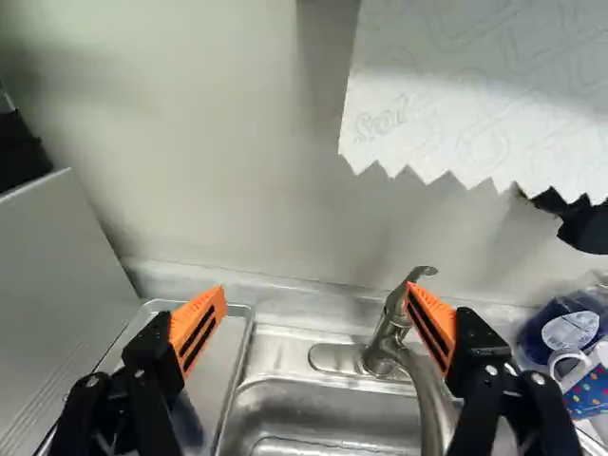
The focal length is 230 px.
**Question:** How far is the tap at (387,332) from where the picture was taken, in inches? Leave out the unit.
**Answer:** 14.1

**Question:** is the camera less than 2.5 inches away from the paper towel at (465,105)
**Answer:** No

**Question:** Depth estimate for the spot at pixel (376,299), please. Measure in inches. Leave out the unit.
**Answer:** 18.3

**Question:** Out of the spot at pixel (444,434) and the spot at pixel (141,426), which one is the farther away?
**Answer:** spot at pixel (444,434)

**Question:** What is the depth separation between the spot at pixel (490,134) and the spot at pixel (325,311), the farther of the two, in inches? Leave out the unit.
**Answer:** 14.3

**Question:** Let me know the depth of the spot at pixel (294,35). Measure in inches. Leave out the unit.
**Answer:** 9.8

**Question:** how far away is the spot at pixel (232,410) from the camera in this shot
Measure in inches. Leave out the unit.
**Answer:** 14.2

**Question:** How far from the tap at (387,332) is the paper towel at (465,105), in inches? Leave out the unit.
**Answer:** 12.9

